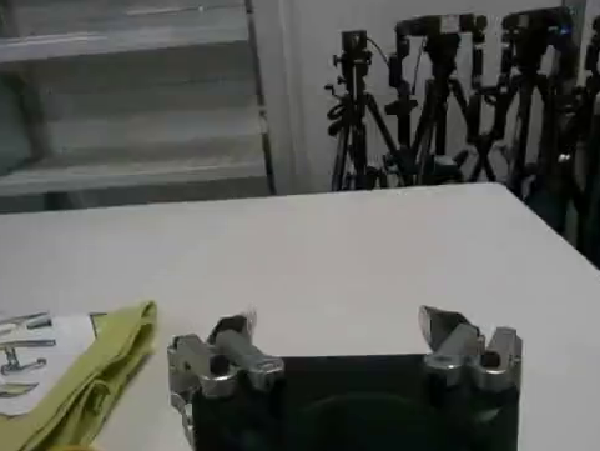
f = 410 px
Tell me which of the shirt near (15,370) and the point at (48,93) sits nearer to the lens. shirt near (15,370)
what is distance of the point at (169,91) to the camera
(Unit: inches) 59.6
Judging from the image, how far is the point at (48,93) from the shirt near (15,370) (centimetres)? 146.5
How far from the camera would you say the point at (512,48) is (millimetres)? 1296
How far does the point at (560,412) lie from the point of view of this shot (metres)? 0.274
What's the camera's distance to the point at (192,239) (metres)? 0.618
